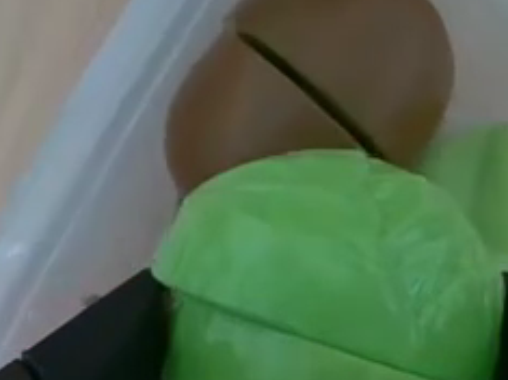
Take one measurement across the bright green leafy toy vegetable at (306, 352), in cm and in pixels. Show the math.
Actual size ≈ 4.4 cm
Edges: (167, 369), (498, 330)
Size in pixels = √((498 − 167)² + (369 − 330)²) = 333 px
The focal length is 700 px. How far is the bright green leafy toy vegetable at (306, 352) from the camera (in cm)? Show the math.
Depth = focal length × actual size / size in pixels = 700 × 4.4 / 333 = 9.2 cm
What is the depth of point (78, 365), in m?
0.074
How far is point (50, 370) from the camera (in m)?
0.072
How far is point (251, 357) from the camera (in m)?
0.086
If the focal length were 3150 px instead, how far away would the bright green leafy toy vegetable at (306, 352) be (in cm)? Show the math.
Depth = focal length × actual size / size in pixels = 3150 × 4.4 / 333 = 41.6 cm
